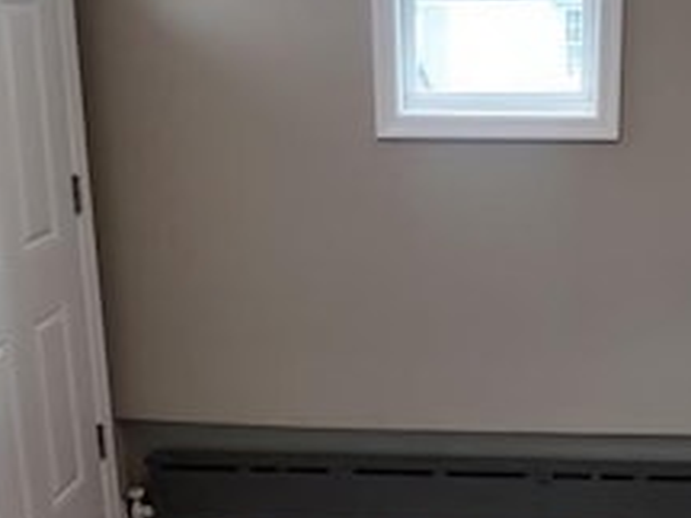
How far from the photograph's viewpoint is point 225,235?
140 inches

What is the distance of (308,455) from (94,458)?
2.11 feet

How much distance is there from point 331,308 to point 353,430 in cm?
41

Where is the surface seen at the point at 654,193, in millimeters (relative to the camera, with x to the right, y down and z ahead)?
(889, -189, 3315)

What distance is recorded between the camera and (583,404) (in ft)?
11.5

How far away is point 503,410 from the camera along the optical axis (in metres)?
3.54

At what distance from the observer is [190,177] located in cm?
354

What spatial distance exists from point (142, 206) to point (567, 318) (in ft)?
4.28

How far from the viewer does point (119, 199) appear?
11.8 feet

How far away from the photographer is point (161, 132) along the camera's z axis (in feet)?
11.6

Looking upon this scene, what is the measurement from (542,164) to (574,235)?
0.74 feet

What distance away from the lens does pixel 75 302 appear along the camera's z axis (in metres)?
3.47

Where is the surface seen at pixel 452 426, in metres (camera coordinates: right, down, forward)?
(0.33, 0.52, 3.58)

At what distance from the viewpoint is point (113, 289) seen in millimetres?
3658

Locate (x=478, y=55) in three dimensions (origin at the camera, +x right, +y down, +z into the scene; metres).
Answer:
(0.39, -0.59, 3.45)

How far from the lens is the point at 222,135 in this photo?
3.50 meters

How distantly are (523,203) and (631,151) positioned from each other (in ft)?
1.13

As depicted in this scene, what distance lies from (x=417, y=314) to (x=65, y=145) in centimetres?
110
